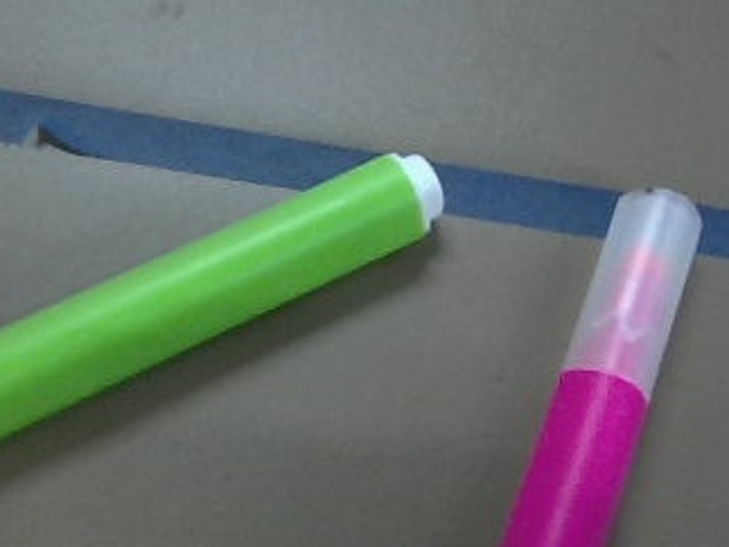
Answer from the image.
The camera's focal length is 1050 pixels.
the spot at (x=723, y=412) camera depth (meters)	0.18
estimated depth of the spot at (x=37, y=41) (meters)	0.20
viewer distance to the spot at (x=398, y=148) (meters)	0.19
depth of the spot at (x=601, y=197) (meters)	0.19
